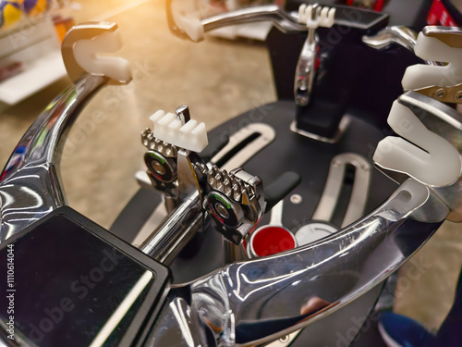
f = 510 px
The camera sees the red button at (272, 241) at a depth of 464 millimeters.
In this image, the depth of the white plastic racket support at (90, 50) is roughly 417 millimeters.
In camera coordinates, the point at (87, 246) has a depth of 303 millimeters.
Of the point at (197, 254) and the point at (388, 165), the camera is closer to the point at (388, 165).
The distance between the camera and the point at (232, 182) comes out to 318 millimeters.
The distance from the white plastic racket support at (90, 50) to the point at (197, 254) is 196 millimeters.
